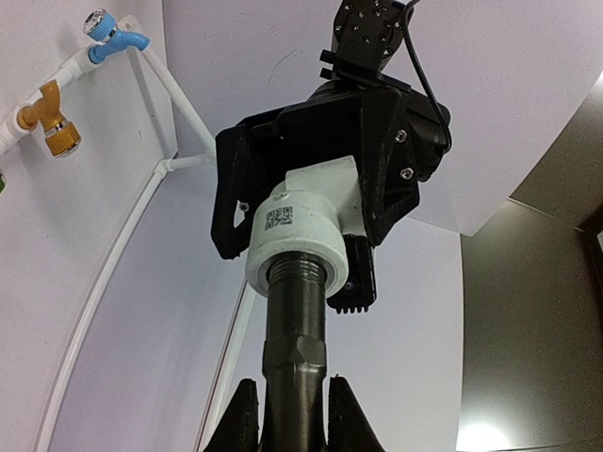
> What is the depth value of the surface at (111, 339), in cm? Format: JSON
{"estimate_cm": 63.0}
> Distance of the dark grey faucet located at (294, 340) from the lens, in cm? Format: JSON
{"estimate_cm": 9.1}
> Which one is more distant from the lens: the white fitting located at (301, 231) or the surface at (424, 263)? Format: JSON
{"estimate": "surface at (424, 263)"}
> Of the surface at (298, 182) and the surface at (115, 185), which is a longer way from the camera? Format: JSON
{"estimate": "surface at (115, 185)"}
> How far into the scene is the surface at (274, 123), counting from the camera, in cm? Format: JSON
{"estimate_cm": 18.0}
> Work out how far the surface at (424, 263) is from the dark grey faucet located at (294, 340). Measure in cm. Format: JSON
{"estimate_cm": 88.8}
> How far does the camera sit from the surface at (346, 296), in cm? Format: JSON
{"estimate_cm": 21.8}
